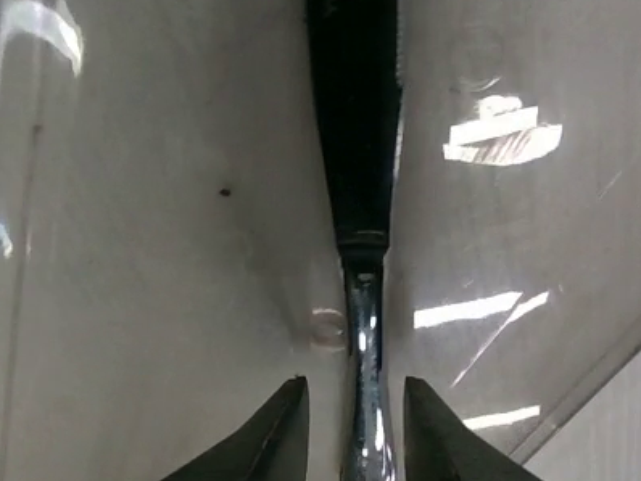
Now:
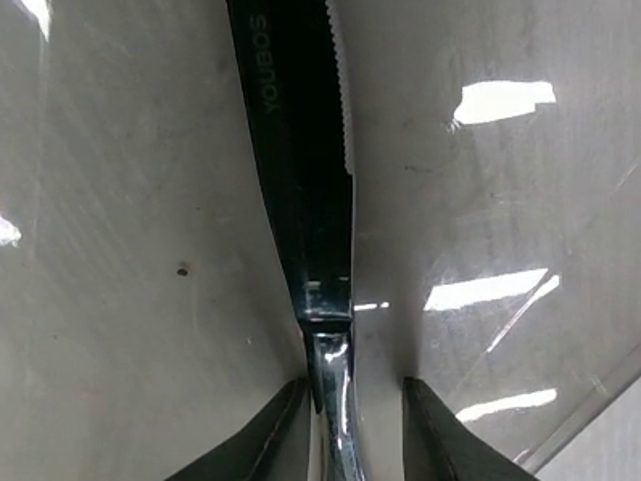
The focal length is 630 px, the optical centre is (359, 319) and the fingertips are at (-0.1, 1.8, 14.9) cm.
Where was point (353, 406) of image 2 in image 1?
[380, 351]
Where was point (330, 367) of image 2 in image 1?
[361, 303]
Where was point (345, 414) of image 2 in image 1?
[373, 357]
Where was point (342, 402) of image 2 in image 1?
[370, 345]
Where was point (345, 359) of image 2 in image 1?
[374, 301]
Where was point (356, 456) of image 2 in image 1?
[380, 402]
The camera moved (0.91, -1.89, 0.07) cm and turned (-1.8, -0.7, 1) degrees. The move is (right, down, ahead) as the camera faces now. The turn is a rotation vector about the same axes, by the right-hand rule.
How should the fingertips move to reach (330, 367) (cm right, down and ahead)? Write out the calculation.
Match in image 1: (361, 303)
Lens distortion: small
Without the rotation = (361, 303) rotated by (1.8, 0.7, -1) degrees = (368, 283)
Disparity in y = 283 − 367 = -84 px
Pixels from centre = 283 − 319 = -36 px
Depth = (focal length × move down − pixels from centre × move ahead) ÷ disparity = (630 × (-1.89) − (-36) × 0.07) ÷ (-84) = (-1190.7 − (-2.52)) ÷ (-84) = -1188.18 ÷ (-84) = 14.1 cm
Right of the camera = (x − centre x) × depth ÷ focal length = (330 − 359) × 14.1 ÷ 630 = -0.6 cm
Down from the camera = (y − centre y) × depth ÷ focal length = (367 − 319) × 14.1 ÷ 630 = 1.1 cm
Offset = (right, down, depth) − fingertips = (-0.6, 1.1, 14.1) − (-0.1, 1.8, 14.9) = (-0.5, -0.7, -0.8) cm
If I closed now, would that point be between the fingertips? yes
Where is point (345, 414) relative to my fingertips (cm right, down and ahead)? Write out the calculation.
Match in image 1: (373, 357)
Lens distortion: small
Without the rotation = (373, 357) rotated by (1.8, 0.7, -1) degrees = (381, 337)
Disparity in y = 337 − 414 = -77 px
Pixels from centre = 337 − 319 = 18 px
Depth = (focal length × move down − pixels from centre × move ahead) ÷ disparity = (630 × (-1.89) − 18 × 0.07) ÷ (-77) = (-1190.7 − 1.26) ÷ (-77) = -1191.96 ÷ (-77) = 15.5 cm
Right of the camera = (x − centre x) × depth ÷ focal length = (345 − 359) × 15.5 ÷ 630 = -0.3 cm
Down from the camera = (y − centre y) × depth ÷ focal length = (414 − 319) × 15.5 ÷ 630 = 2.3 cm
Offset = (right, down, depth) − fingertips = (-0.3, 2.3, 15.5) − (-0.1, 1.8, 14.9) = (-0.2, 0.5, 0.6) cm
If I closed now, would that point be between the fingertips? yes
